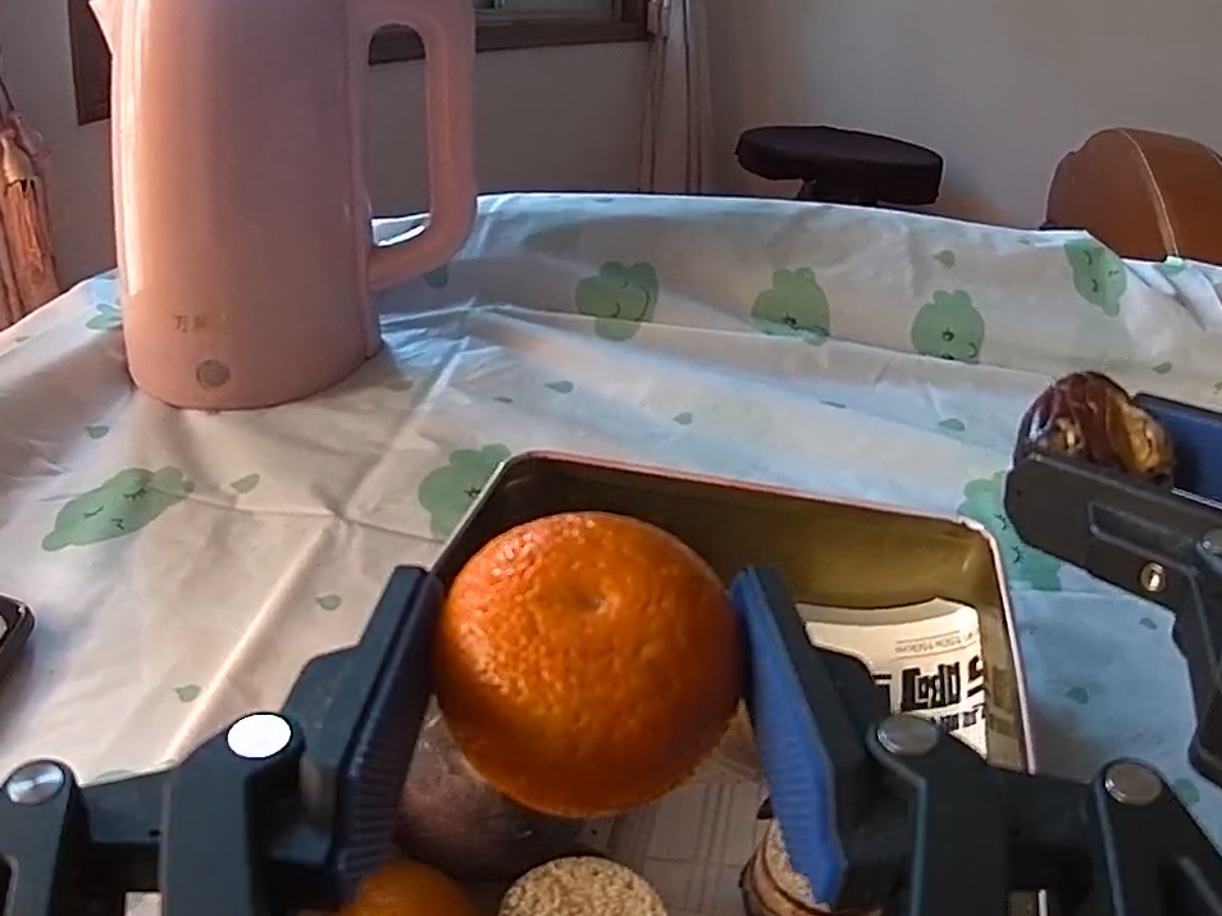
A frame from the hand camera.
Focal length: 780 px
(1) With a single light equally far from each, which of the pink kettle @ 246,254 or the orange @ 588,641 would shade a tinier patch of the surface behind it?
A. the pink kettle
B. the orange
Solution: B.
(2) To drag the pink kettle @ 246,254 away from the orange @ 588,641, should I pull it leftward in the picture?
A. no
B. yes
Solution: B.
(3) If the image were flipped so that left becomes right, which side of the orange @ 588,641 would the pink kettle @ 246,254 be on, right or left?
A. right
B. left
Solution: A.
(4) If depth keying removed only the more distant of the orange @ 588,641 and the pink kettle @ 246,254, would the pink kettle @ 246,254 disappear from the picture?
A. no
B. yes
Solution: B.
